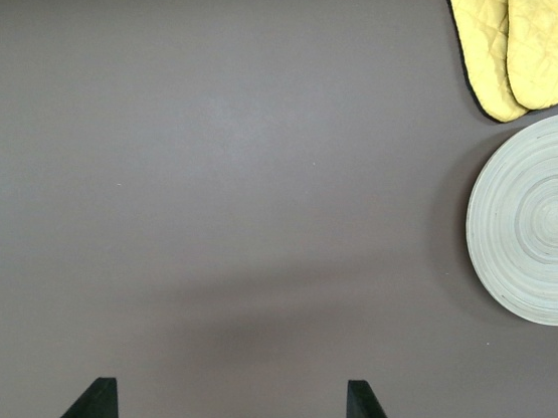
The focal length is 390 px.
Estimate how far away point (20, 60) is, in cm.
53.3
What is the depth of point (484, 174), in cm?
53.8
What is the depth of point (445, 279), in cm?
58.1
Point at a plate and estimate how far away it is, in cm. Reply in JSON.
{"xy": [522, 208], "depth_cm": 55.6}
